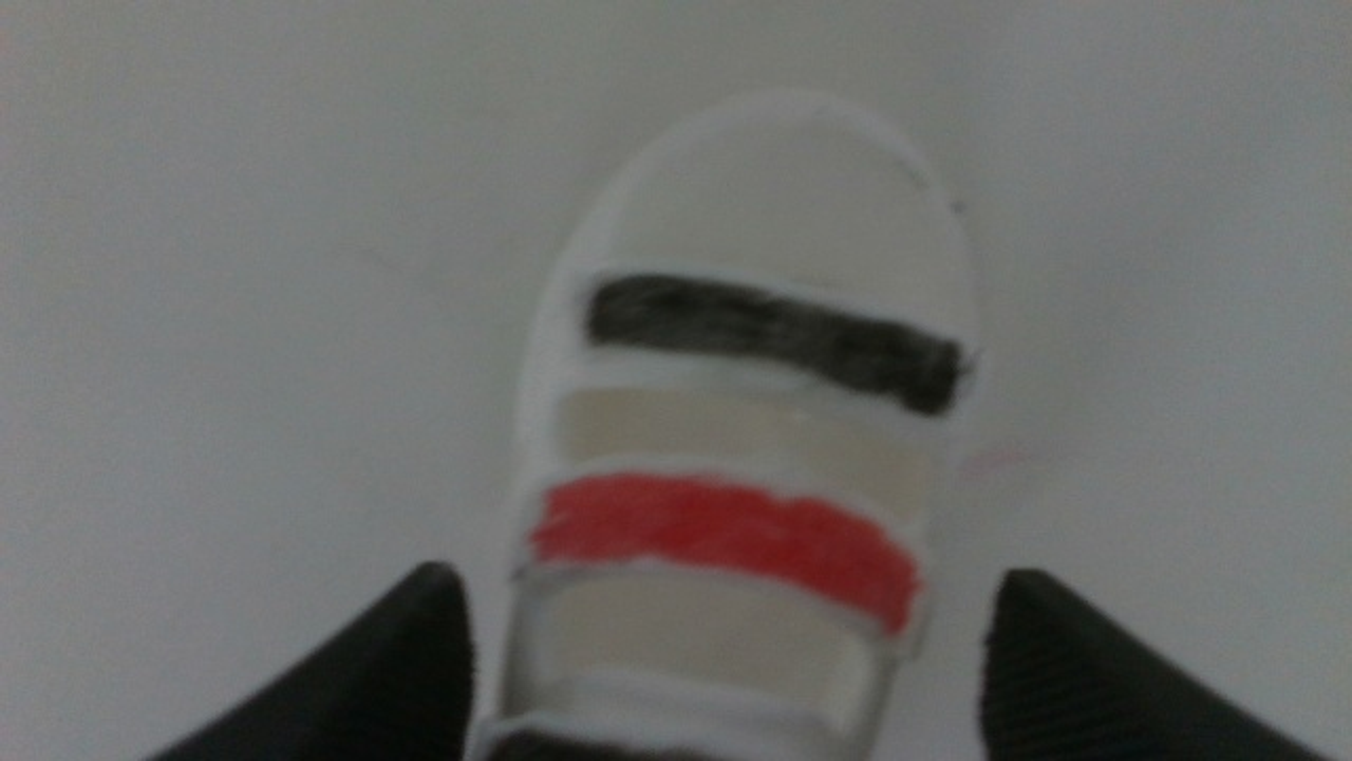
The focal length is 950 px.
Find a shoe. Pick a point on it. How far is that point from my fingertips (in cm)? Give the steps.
Where the fingertips would meet: at (729, 633), depth ≈ 11.9 cm
Shoe: at (740, 425), depth ≈ 11.2 cm
Forward = object depth - fingertip depth = 11.2 - 11.9 = -0.7 cm
Right of the fingertips ≈ 0.1 cm
Down from the fingertips ≈ -2.6 cm
Straight-line distance = √(forward² + right² + down²) = √((-0.7)² + 0.1² + (-2.6)²) = 2.7 cm
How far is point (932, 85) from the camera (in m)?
0.142
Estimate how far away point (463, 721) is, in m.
0.113
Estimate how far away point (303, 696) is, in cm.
8.1
